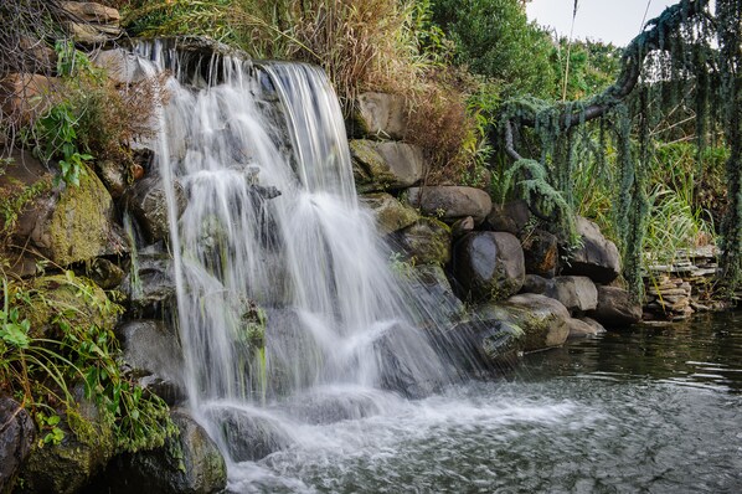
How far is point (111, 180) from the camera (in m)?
4.71
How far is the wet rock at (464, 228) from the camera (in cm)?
748.4
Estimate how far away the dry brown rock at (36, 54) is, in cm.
423.4
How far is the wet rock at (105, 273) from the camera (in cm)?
425.4
